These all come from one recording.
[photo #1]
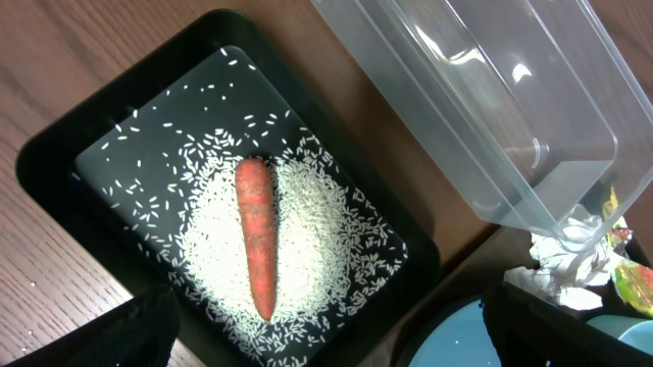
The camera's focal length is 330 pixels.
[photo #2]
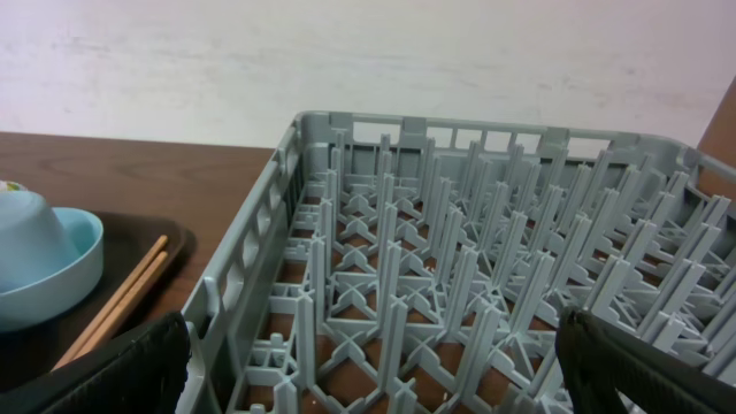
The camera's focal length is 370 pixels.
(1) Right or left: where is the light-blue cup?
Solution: left
